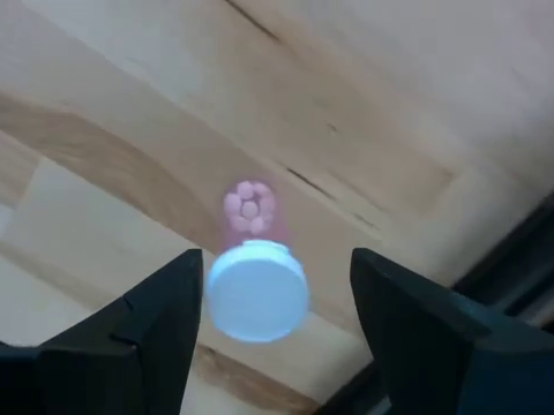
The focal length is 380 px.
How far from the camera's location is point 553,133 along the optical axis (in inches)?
6.08

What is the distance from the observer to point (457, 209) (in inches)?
6.57

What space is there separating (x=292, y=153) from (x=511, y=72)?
0.085 meters

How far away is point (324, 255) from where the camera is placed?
172mm

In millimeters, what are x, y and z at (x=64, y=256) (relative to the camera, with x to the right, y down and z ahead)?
(-97, 22, 165)

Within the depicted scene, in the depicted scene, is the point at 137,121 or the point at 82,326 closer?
the point at 82,326

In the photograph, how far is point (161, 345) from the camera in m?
0.066

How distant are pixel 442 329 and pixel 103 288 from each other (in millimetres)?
153

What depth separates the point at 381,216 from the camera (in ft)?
0.542

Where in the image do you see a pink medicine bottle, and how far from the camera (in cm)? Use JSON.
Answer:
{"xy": [254, 249], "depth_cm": 11.1}

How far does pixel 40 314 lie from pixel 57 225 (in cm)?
5.3

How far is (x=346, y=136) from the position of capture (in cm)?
15.0

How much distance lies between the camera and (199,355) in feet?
0.633

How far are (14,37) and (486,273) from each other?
204 millimetres

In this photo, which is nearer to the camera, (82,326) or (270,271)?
(82,326)

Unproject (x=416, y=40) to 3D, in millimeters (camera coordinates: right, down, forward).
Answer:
(49, -59, 137)

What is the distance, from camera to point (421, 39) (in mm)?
137

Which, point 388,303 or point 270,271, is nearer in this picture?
point 388,303
